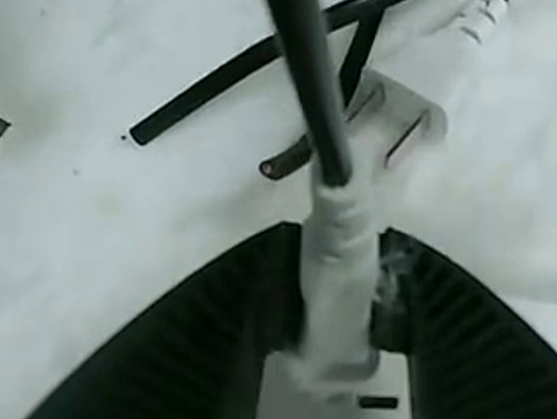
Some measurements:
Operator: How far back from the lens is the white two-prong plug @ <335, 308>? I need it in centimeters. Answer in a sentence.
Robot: It's 12.4 cm away.
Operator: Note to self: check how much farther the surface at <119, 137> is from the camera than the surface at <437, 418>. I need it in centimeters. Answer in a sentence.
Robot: The surface at <119, 137> sits 10.6 cm further back.
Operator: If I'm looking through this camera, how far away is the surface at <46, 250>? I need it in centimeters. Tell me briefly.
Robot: Around 19.0 cm.
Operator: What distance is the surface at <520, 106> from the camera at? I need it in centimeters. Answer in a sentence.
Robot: The surface at <520, 106> sits about 17.6 cm away.
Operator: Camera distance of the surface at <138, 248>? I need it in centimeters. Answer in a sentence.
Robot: The surface at <138, 248> sits about 18.4 cm away.
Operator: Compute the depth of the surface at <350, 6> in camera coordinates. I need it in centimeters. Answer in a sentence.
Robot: I'd say 18.3 cm.
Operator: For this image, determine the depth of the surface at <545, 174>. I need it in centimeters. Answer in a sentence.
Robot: It's roughly 16.8 cm from the lens.
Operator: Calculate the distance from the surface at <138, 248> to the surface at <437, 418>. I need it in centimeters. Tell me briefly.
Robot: Looks like 10.4 cm.
